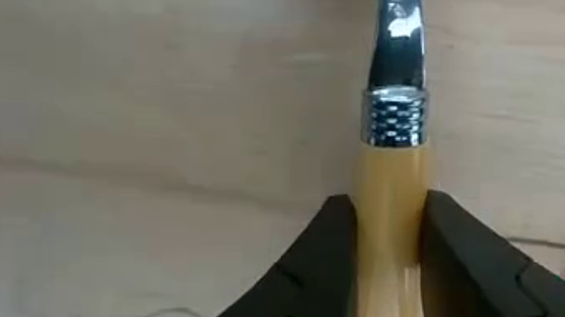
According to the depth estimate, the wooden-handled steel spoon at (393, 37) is 8.7 cm from the camera.
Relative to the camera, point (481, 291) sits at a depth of 6.6 cm.
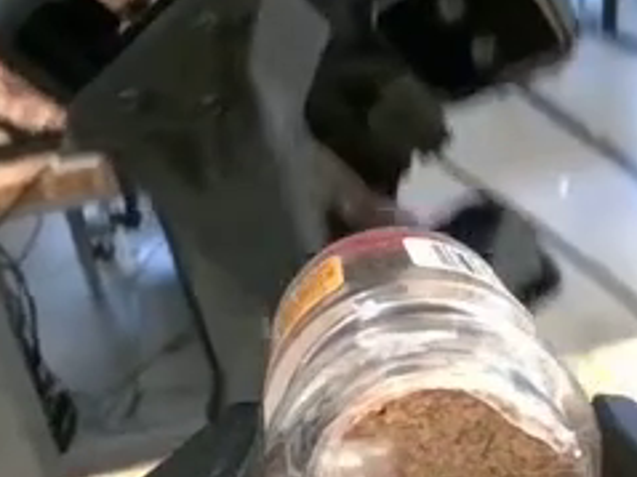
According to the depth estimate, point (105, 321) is 263.6 cm from the camera.
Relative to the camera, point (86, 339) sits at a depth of 255.0 cm.
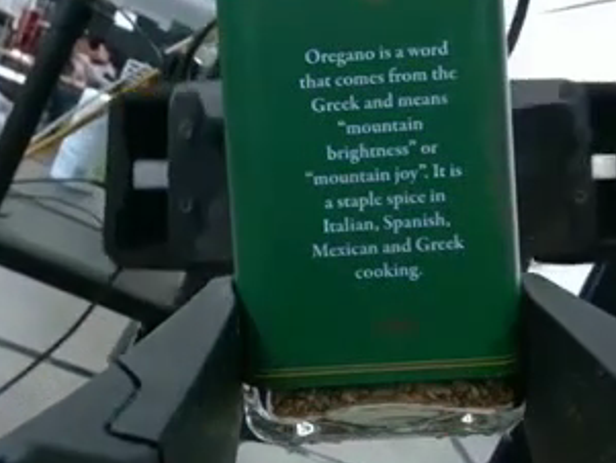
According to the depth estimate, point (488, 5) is 9.0 cm from the camera.
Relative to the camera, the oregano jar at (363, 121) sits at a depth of 9.1 cm.
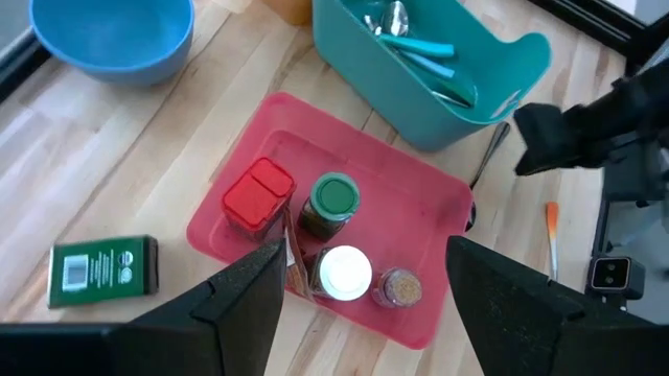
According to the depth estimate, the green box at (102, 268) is 31.1 cm from the camera.
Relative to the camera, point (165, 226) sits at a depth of 36.2 cm.
